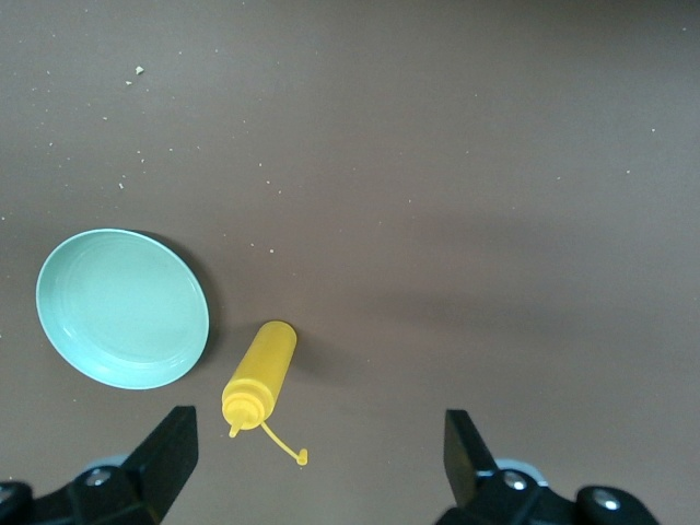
Of the yellow squeeze bottle and the mint-green plate, which has the smaller depth? Answer in JSON. Answer: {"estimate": "yellow squeeze bottle"}
Determine the physical width of the mint-green plate. Answer in millimeters. Answer in JSON. Answer: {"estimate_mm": 197}
